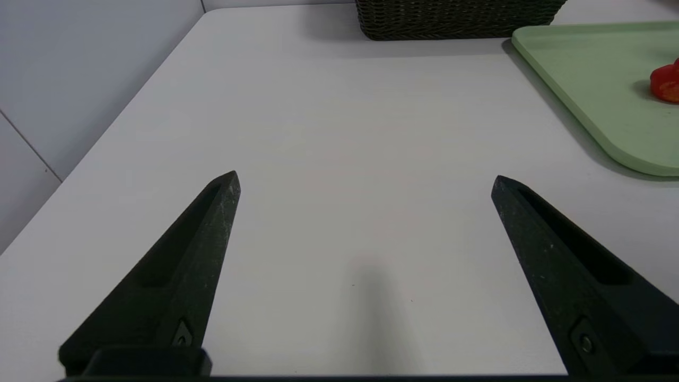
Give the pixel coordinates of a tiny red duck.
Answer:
(666, 85)

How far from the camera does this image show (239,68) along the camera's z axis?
1.326ft

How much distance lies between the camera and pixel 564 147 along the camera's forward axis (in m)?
0.27

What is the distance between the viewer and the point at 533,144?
0.914ft

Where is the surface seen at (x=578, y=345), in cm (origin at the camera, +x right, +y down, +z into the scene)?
(5.6, 3.6, 7.9)

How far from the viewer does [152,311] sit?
6.7cm

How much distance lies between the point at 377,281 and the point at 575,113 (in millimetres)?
242

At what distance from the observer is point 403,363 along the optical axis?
0.17 meters

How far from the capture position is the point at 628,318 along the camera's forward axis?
6.6 centimetres

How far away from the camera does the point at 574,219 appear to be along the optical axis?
22.2cm

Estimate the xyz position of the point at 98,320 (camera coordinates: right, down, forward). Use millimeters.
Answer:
(-47, 25, 66)

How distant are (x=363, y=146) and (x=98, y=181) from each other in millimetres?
214

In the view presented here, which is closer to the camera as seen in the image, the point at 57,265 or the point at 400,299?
the point at 400,299

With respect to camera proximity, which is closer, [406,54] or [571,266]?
[571,266]

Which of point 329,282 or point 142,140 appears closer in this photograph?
point 329,282

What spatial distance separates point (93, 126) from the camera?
1.096ft

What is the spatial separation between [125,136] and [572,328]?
13.99 inches

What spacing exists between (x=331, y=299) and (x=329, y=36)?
1.255 ft
